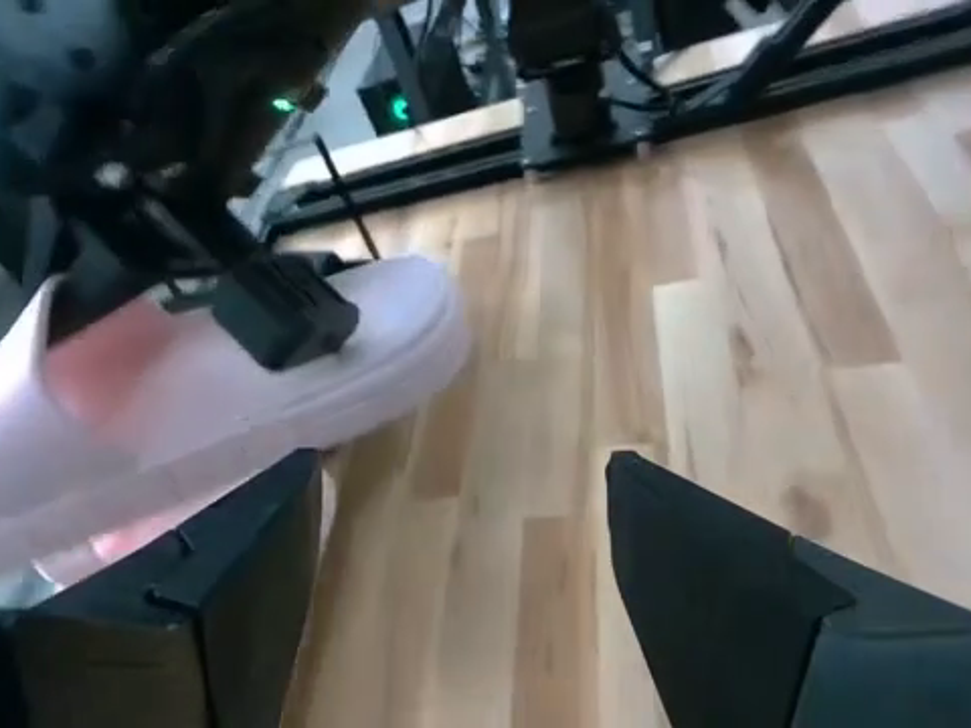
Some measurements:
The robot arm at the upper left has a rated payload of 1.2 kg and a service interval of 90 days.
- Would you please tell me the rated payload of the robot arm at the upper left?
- The robot arm's rated payload is 1.2 kg.
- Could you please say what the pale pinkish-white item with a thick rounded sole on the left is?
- A slide sandal
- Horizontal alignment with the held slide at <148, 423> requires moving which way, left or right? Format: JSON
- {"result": "left"}
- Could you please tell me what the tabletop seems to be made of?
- Wood planks
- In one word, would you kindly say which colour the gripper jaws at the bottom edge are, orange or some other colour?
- Black
